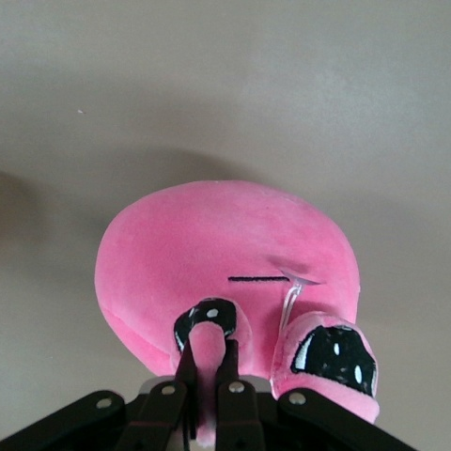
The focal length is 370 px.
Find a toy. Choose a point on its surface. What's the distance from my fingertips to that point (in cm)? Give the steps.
Where the fingertips would meet: pixel (211, 359), depth ≈ 16.4 cm
Toy: pixel (244, 244), depth ≈ 21.6 cm
Forward = object depth − fingertip depth = 21.6 − 16.4 = 5.2 cm
Right of the fingertips ≈ 1.6 cm
Down from the fingertips ≈ -4.9 cm
Straight-line distance = √(forward² + right² + down²) = √(5.2² + 1.6² + (-4.9)²) = 7.3 cm
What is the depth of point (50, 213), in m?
0.466
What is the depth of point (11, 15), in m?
0.392
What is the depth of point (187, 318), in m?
0.162
